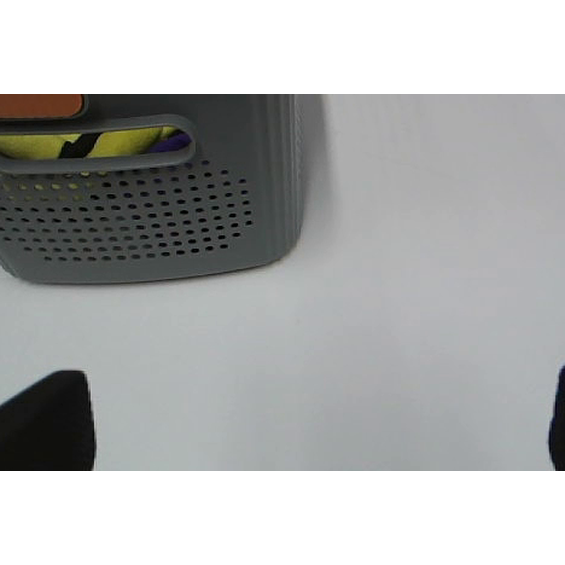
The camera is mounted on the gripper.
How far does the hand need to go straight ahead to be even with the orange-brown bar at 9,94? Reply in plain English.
Approximately 19.6 centimeters.
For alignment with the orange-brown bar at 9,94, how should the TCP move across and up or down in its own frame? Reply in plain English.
That's 14.7 centimeters to the left and 4.0 centimeters up.
